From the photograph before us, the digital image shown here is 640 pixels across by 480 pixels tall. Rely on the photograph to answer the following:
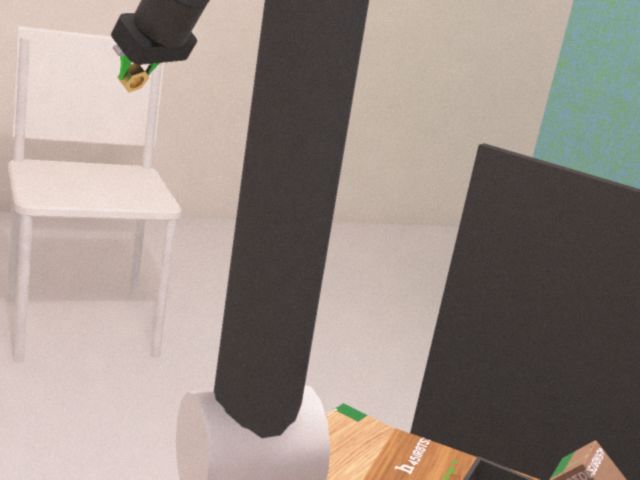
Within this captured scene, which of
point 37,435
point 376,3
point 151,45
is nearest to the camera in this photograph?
point 151,45

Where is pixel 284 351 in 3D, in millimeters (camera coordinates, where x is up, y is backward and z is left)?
(-79, -603, 25)

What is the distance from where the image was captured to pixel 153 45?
985 mm

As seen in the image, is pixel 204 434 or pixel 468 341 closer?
pixel 204 434

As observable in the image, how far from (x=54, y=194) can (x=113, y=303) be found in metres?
0.585

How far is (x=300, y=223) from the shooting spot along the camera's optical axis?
1.879ft

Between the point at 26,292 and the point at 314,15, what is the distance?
1949 mm

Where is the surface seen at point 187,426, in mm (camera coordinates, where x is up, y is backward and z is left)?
(-142, -650, 101)

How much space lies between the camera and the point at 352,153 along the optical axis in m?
3.862

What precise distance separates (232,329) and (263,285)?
0.046 metres

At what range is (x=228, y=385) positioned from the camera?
617 mm

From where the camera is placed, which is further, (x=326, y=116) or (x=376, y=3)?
(x=376, y=3)

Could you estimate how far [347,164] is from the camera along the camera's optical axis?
12.708 feet

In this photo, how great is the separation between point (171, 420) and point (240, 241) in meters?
1.727

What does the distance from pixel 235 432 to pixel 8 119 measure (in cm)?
294.1

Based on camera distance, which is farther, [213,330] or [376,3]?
[376,3]

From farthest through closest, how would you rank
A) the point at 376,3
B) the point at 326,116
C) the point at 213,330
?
the point at 376,3, the point at 213,330, the point at 326,116

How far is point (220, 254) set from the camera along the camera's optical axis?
3353 millimetres

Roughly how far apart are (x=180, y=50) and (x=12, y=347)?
5.437 ft

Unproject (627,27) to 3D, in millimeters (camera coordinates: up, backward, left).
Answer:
(622, -2508, -900)

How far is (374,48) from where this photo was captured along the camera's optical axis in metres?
3.707

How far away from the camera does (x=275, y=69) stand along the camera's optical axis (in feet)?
1.789

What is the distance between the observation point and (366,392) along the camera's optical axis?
8.297 feet
